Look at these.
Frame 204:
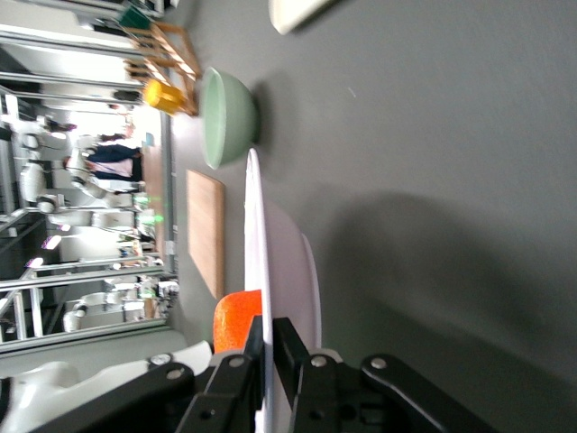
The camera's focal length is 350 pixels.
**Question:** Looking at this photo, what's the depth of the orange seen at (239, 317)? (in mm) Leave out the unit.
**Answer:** 215

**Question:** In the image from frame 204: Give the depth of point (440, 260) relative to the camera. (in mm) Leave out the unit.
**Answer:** 209

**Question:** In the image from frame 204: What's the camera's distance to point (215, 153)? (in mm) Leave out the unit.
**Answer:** 508

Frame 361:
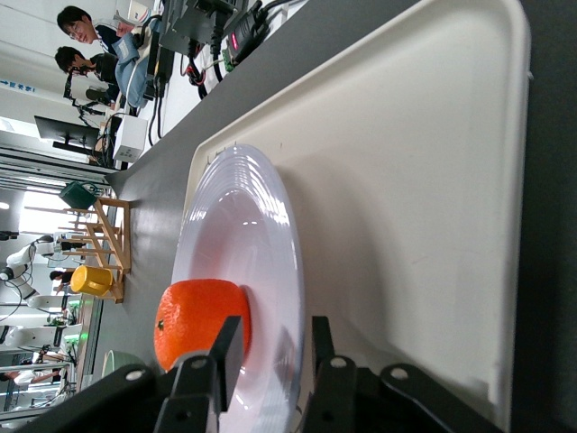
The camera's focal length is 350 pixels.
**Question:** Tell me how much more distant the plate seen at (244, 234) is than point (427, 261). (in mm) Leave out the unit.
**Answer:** 114

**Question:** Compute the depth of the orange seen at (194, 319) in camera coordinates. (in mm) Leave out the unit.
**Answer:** 211

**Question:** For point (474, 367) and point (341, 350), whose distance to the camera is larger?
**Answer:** point (341, 350)

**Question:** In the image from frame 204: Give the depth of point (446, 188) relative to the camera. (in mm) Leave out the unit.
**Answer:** 202

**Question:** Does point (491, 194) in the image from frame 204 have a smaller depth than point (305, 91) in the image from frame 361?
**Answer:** yes

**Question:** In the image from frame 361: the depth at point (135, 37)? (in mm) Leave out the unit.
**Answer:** 997

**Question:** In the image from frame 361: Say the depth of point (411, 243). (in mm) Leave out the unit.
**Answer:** 147

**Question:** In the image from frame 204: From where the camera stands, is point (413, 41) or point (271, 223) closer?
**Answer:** point (271, 223)

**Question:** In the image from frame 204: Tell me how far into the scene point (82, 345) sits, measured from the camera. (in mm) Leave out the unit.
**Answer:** 1298

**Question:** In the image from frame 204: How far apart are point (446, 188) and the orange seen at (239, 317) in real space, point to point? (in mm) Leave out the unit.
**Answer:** 146

